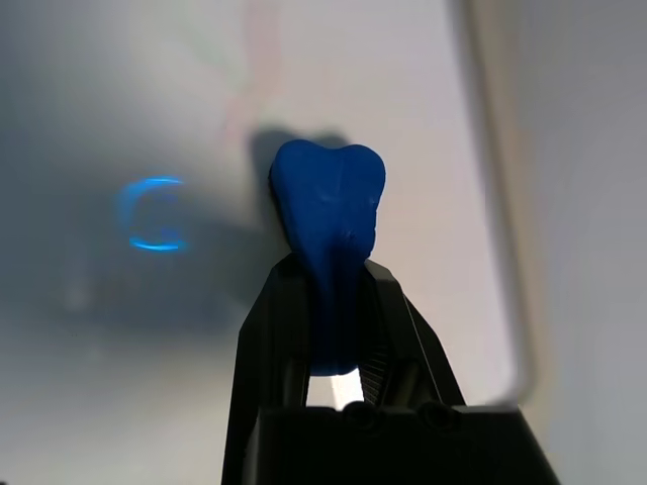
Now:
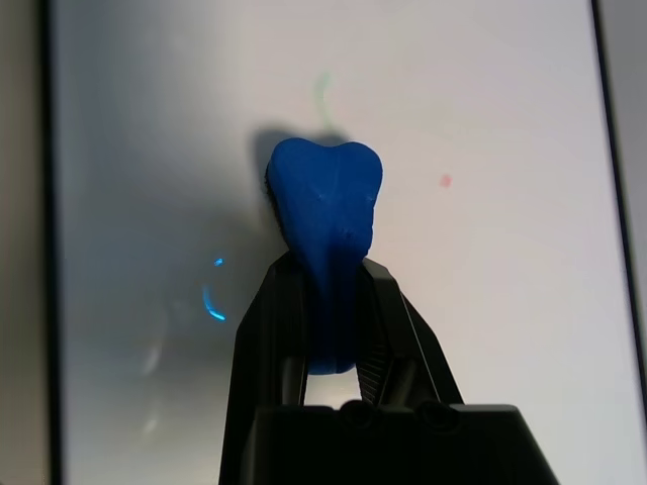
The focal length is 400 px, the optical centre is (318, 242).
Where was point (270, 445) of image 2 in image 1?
on the gripper
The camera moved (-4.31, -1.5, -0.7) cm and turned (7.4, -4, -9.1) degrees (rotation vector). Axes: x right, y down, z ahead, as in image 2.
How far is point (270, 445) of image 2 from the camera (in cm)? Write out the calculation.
Same point in image 1: it moves with the camera, so can't triangulate
Estimated depth ≈ 6.1 cm
